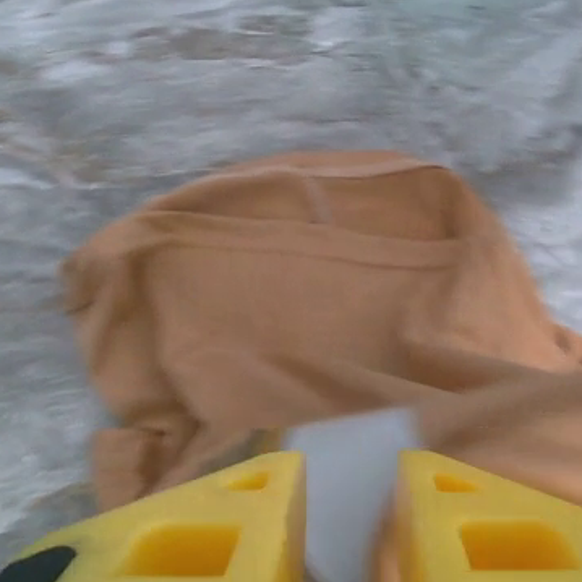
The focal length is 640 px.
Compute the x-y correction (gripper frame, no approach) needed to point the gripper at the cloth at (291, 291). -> Go 3.0 centimeters to the left and 9.3 centimeters down.
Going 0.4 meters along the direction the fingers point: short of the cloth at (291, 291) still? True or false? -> False
